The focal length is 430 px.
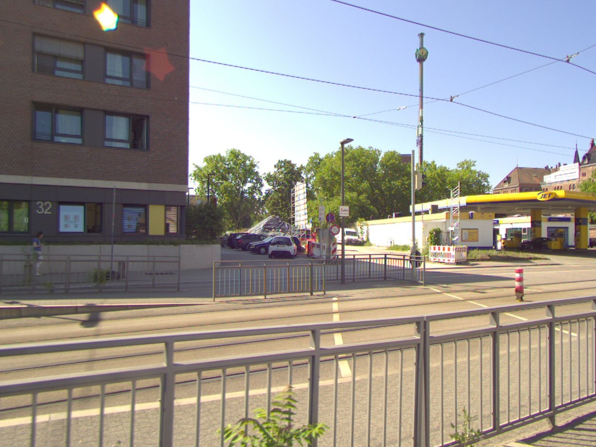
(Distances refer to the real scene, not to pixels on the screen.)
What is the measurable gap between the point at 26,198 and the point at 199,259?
7.96 metres

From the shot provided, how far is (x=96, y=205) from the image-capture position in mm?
23241

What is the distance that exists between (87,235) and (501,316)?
17744 millimetres

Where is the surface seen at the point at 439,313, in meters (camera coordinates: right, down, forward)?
(2.88, 1.75, 8.83)

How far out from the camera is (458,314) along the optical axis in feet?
28.4

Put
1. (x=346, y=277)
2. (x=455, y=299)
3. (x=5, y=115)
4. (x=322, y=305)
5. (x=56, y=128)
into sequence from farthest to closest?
(x=56, y=128) → (x=5, y=115) → (x=346, y=277) → (x=455, y=299) → (x=322, y=305)

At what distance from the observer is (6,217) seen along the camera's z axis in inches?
732

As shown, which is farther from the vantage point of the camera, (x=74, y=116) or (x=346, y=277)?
(x=74, y=116)

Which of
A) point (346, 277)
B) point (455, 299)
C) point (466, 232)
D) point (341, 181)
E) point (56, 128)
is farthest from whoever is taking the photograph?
point (341, 181)

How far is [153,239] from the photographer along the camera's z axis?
66.0ft

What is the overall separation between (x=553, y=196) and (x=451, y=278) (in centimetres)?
2943

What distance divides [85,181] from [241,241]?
2002 cm

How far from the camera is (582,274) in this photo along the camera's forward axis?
57.8 feet

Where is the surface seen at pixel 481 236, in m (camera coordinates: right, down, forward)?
(18.15, 1.22, 42.95)

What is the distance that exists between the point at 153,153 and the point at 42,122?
4.87 meters

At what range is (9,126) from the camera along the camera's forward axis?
1841 centimetres

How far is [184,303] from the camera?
9.87m

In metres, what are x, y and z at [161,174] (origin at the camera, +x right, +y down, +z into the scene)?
(-6.74, -2.33, 21.33)

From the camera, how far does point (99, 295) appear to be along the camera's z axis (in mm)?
10056

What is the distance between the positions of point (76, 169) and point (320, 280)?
1254 centimetres

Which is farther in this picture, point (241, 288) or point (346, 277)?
point (346, 277)

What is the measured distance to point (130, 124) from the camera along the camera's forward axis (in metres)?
24.5
